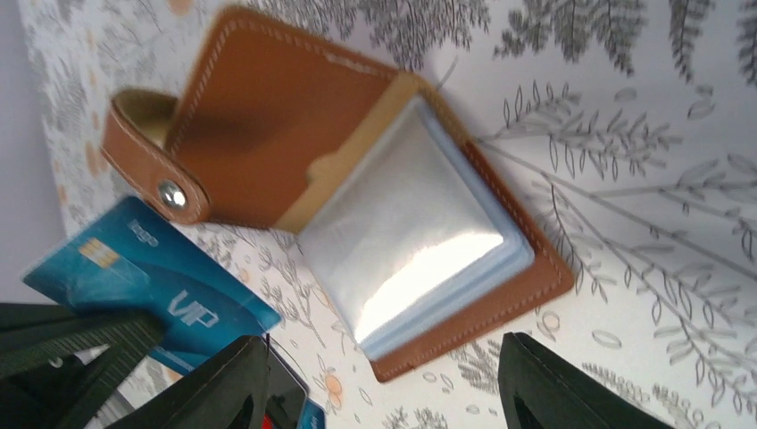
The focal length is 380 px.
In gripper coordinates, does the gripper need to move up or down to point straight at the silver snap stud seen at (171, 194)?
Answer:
Up.
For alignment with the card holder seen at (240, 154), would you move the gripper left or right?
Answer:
Left.
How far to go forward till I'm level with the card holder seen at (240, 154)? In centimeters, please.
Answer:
5.8 centimeters.
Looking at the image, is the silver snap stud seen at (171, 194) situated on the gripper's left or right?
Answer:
Left.
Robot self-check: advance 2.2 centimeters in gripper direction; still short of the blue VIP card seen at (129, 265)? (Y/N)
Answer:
Y.
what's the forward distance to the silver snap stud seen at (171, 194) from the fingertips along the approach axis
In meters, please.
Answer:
0.029 meters.
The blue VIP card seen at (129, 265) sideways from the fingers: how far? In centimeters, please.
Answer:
10.1 centimeters to the left.
